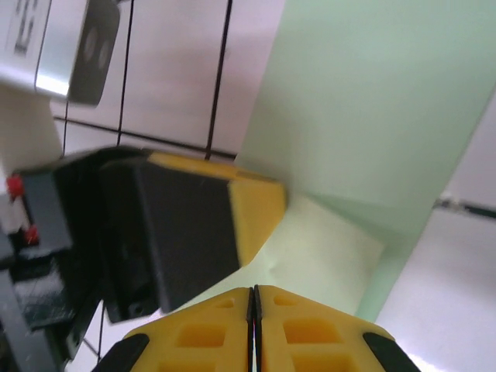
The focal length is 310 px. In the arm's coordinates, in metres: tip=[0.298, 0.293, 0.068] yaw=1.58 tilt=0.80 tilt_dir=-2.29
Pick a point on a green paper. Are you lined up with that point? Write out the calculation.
Green paper: pixel (376, 91)
Where the gripper would land if lowered vertically: (330, 267)
Offset right in the image ≈ 0.024 m
Offset up in the image ≈ 0.074 m
Image right, in the arm's axes = (cos(yaw), sin(yaw)) = (cos(1.58), sin(1.58)) = (-0.009, 1.000)
Image up, in the arm's axes = (-sin(yaw), cos(yaw)) = (-1.000, -0.009)
Move = offset right × image right + offset up × image up = 0.024 × (-0.009, 1.000) + 0.074 × (-1.000, -0.009) = (-0.074, 0.023) m
New position = tip + move = (0.298, 0.293) + (-0.074, 0.023) = (0.224, 0.316) m
Distance to move = √((-0.074)² + 0.023²) = 0.077 m
Lined up (within 0.02 m)? 0.077 ≥ 0.02, so no
